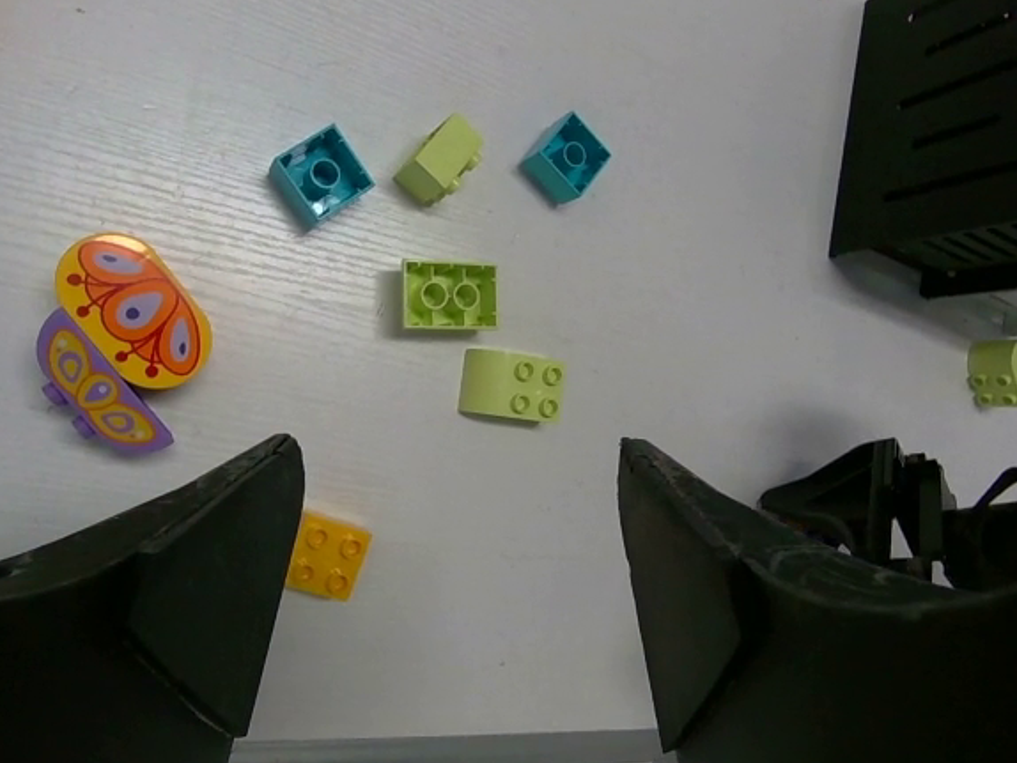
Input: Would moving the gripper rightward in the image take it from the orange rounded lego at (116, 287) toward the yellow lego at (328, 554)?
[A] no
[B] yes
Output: B
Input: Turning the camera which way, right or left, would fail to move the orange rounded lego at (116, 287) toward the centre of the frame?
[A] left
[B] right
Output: B
